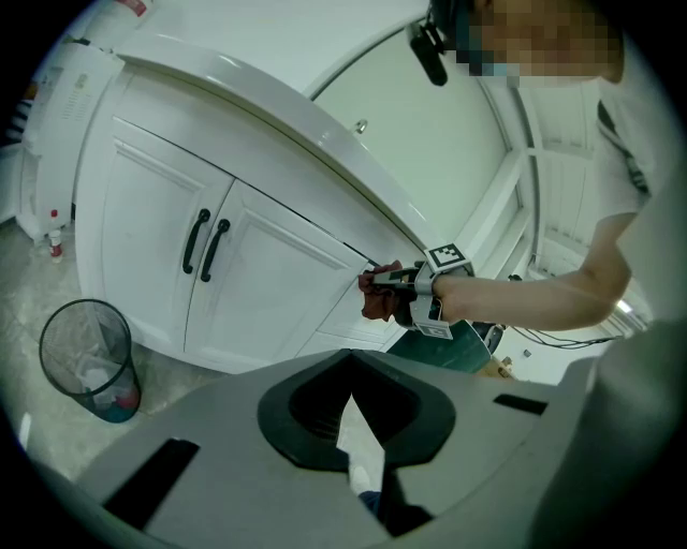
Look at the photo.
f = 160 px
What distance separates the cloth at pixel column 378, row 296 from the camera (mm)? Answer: 318 mm
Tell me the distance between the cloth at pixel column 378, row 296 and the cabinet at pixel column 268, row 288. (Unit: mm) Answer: 217 mm
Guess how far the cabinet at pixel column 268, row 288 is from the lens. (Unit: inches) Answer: 11.7 in
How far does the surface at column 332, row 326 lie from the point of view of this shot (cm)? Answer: 41.0 cm
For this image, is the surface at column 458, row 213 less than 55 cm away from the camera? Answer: No
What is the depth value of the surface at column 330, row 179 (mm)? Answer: 241 mm
